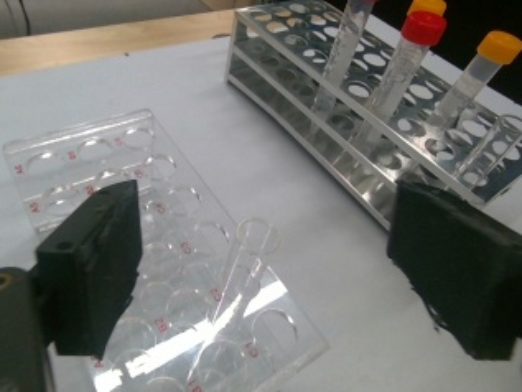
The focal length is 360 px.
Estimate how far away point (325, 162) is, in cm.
28.9
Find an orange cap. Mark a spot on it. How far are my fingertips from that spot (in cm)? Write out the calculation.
Where the fingertips would meet: pixel (260, 204), depth ≈ 11.2 cm
Orange cap: pixel (501, 45), depth ≈ 21.2 cm
Ahead = object depth - fingertip depth = 21.2 - 11.2 = 10.0 cm
Right of the fingertips ≈ 15.3 cm
Down from the fingertips ≈ -9.3 cm
Straight-line distance = √(ahead² + right² + down²) = √(10.0² + 15.3² + (-9.3)²) = 20.5 cm
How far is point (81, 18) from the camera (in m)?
1.810
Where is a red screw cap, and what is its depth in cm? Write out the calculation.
Pixel: (424, 25)
Opposite edges: (408, 20), (440, 36)
Apparent size = √((440 - 408)² + (36 - 20)²) = 36 px
Physical size ≈ 2.0 cm
Distance = focal length × physical size / apparent size = 360 × 2.0 / 36 = 20.0 cm
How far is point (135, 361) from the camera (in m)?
0.123
